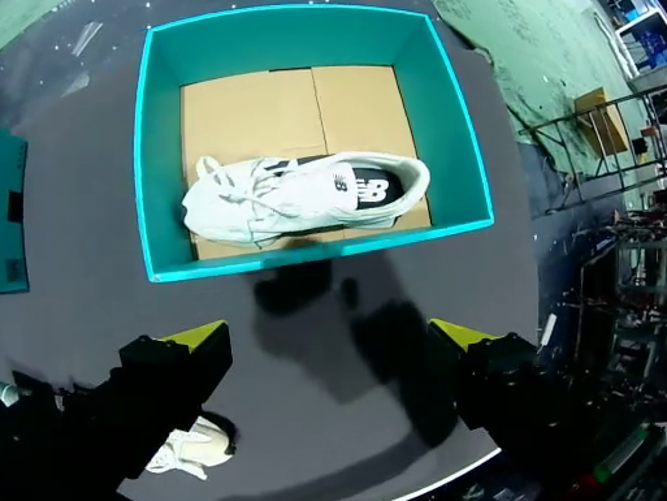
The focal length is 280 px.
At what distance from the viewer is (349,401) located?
398 millimetres

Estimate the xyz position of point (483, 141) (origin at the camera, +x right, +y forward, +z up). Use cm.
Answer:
(28.7, 44.0, 20.2)

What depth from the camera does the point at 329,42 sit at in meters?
0.31

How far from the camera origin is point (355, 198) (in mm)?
285

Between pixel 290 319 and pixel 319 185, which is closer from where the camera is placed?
pixel 319 185

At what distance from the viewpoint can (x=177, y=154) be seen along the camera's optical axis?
1.034 feet

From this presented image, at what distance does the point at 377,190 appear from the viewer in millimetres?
340

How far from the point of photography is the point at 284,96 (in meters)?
0.36

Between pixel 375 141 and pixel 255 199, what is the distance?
21.6cm

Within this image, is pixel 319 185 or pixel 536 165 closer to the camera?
pixel 319 185

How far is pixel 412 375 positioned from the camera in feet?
1.37

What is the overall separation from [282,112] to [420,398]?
1.716ft

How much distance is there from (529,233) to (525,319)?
0.18 m

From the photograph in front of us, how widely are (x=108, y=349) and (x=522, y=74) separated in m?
2.55

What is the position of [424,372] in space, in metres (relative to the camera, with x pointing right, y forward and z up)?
(0.155, 0.423, -0.212)

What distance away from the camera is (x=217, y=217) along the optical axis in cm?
28.6

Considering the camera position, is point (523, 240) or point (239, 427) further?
point (523, 240)

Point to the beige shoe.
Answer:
(195, 449)
